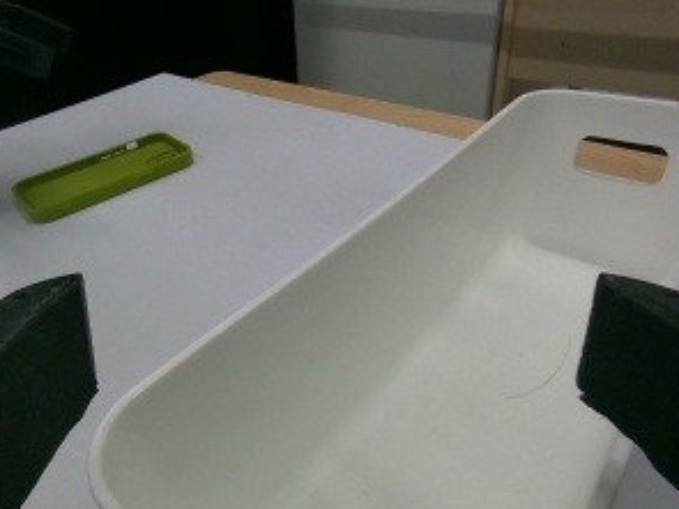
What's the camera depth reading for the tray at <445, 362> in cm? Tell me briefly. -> Maybe 24.5 centimetres.
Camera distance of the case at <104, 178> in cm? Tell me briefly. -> About 43.4 centimetres from the camera.
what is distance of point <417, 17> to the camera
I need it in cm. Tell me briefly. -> Roughly 154.4 centimetres from the viewpoint.
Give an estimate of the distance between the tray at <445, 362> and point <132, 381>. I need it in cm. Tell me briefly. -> approx 15.6 centimetres
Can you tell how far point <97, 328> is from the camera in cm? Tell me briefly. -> Maybe 27.8 centimetres.
